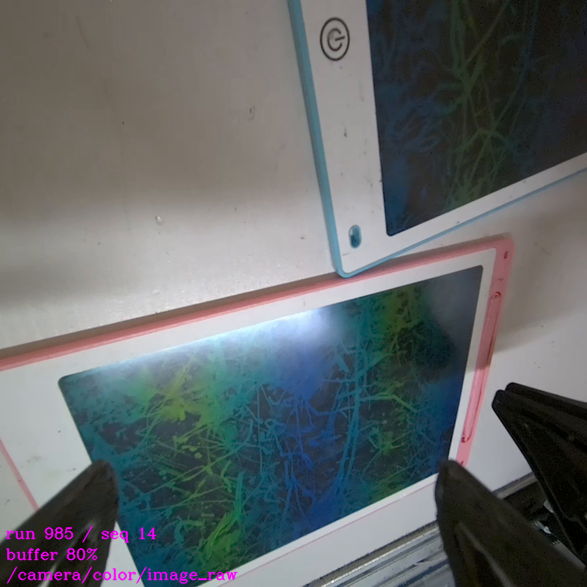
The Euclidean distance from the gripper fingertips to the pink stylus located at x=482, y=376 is 217 mm.
